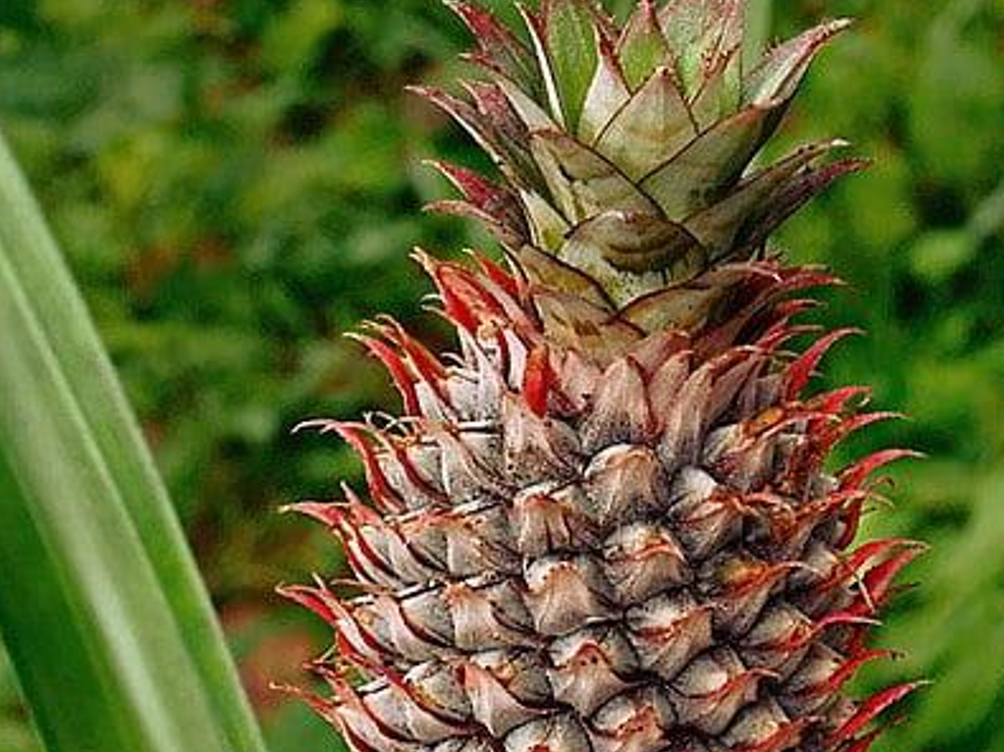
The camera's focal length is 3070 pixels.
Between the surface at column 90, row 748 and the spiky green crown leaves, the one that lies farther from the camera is the surface at column 90, row 748.
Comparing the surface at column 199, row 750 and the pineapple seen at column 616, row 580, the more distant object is the surface at column 199, row 750.
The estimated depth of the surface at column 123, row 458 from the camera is sixty-three centimetres.
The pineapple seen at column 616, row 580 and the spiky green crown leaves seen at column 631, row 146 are eight centimetres apart.
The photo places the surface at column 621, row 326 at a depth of fifty-three centimetres.
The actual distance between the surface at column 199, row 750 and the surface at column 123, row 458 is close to six centimetres.
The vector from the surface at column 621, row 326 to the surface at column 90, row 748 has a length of sixteen centimetres.
